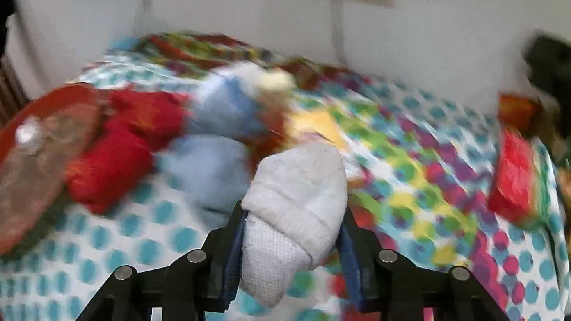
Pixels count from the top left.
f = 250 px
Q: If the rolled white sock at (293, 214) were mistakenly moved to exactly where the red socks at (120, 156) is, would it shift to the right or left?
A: left
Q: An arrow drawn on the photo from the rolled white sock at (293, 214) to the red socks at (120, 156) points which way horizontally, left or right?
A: left
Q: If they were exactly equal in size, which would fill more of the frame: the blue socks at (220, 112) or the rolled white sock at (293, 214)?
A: the rolled white sock
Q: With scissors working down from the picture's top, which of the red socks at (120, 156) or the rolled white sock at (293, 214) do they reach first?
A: the red socks
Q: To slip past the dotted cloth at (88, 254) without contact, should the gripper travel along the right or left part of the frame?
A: right
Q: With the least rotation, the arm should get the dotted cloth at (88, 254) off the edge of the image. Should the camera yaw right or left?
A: right
